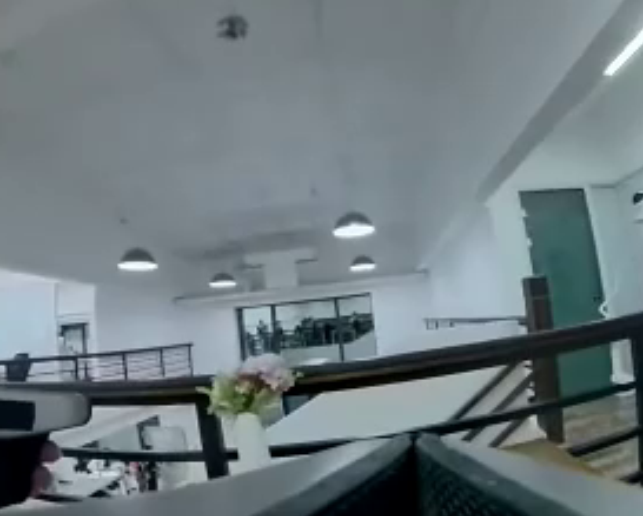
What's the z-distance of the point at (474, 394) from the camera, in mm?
2184 millimetres
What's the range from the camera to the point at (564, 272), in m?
3.158 metres
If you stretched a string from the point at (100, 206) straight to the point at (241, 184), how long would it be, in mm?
2199 millimetres
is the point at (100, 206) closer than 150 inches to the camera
nope
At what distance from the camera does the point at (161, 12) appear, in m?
2.480 metres
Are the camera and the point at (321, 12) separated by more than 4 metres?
nope
